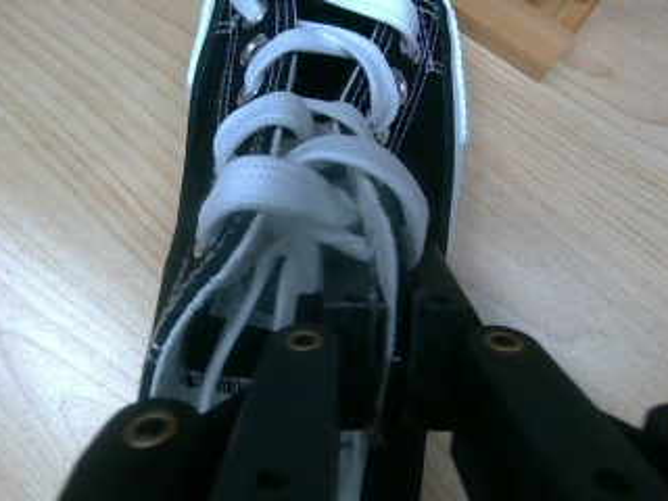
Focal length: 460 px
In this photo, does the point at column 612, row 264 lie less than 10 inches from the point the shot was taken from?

yes

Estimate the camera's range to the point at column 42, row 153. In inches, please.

about 6.4 inches

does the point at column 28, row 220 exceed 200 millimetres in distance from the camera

no

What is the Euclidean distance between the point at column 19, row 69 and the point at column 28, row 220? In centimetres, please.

about 6.2 centimetres

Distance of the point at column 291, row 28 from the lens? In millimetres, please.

about 121 millimetres

